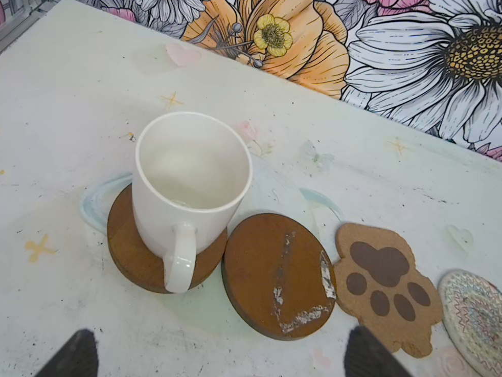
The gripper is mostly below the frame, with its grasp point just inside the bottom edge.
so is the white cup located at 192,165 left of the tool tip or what Yes.
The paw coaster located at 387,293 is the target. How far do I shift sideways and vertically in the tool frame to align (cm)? Right 16 cm, down 18 cm.
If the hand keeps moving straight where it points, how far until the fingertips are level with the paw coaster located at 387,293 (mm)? 180 mm.
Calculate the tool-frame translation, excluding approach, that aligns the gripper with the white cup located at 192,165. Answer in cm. Left 2 cm, down 5 cm.
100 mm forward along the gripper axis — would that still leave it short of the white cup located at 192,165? Yes.
